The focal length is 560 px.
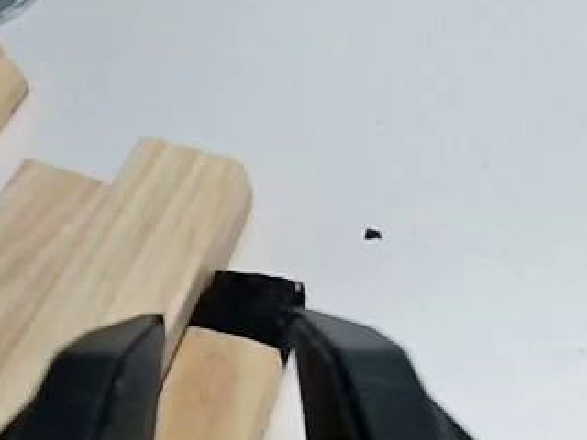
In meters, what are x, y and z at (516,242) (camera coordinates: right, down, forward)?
(0.056, 0.007, 0.155)

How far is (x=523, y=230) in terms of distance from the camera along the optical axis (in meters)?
0.157

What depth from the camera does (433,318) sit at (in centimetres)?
14.2

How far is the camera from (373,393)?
6.7cm

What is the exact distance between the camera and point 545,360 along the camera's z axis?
131 mm

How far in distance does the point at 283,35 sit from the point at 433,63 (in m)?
0.062

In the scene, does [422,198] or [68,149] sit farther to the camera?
[68,149]

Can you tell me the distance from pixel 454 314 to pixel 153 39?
18.4cm

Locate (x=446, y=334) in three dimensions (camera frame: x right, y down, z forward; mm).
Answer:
(36, 28, 138)

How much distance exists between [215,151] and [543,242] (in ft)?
0.341

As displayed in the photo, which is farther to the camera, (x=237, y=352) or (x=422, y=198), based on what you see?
(x=422, y=198)

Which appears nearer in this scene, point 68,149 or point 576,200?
point 576,200

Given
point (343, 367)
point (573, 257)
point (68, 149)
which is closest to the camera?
point (343, 367)

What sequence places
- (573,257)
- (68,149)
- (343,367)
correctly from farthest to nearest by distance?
1. (68,149)
2. (573,257)
3. (343,367)

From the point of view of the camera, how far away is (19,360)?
0.129 meters

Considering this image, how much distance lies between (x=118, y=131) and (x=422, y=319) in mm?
136

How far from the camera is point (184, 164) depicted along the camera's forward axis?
0.168 metres

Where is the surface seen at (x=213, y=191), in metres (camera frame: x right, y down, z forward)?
(-0.022, -0.008, 0.158)

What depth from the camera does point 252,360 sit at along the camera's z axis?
0.125 meters

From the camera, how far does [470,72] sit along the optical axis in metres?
0.203

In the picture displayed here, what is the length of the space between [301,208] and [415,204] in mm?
32

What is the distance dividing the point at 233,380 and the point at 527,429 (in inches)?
2.46

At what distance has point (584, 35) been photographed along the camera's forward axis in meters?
0.207
